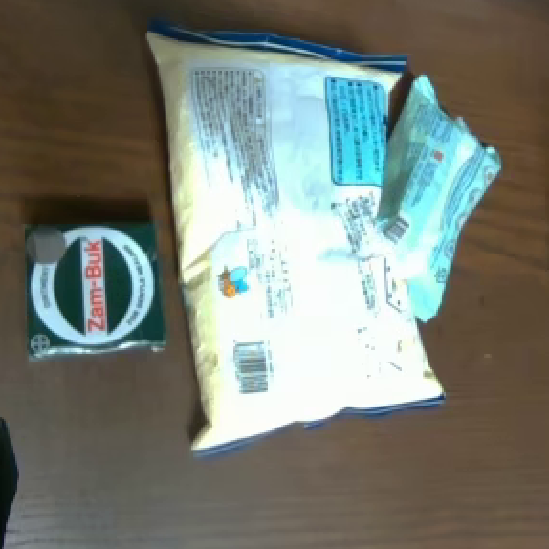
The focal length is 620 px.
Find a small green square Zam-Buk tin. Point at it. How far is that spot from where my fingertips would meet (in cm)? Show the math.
Where the fingertips would meet: at (299, 452), depth: about 9.5 cm
Small green square Zam-Buk tin: at (94, 261), depth: about 29.4 cm
Ahead = object depth - fingertip depth = 29.4 - 9.5 = 19.9 cm
Right of the fingertips: about -9.9 cm
Down from the fingertips: about -2.0 cm
Distance = sqrt(ahead^2 + right^2 + down^2) = sqrt(19.9^2 + (-9.9)^2 + (-2.0)^2) = 22.3 cm
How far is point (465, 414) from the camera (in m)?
0.38
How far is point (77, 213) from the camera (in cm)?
31.9
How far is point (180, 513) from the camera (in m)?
0.31
